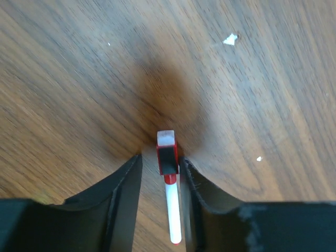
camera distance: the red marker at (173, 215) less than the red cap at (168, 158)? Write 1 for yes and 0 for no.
0
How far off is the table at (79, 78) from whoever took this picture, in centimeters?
About 12.5 cm.
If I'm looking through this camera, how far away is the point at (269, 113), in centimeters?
It's 13.6 cm away.
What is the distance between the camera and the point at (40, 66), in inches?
4.8 in.
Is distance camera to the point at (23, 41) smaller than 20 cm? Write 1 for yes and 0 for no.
1
